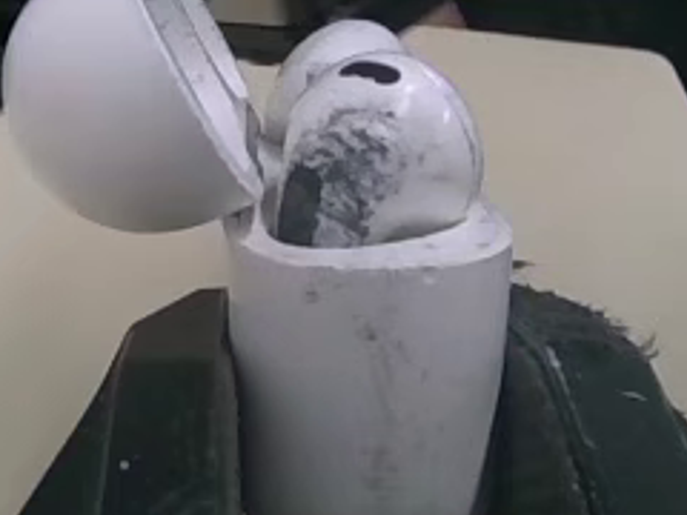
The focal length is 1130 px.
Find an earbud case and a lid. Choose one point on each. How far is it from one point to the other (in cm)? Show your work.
Earbud case: pixel (362, 396), depth: about 7.5 cm
Lid: pixel (110, 84), depth: about 7.7 cm
Difference in the image plane: about 2.7 cm
Depth difference = 7.7 - 7.5 = 0.2 cm
Straight-line distance = sqrt(difference in the image plane^2 + depth difference^2) = sqrt(2.7^2 + 0.2^2) = 2.7 cm
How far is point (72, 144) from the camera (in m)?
0.080
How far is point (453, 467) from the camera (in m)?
0.078
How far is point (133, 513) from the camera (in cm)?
6.6
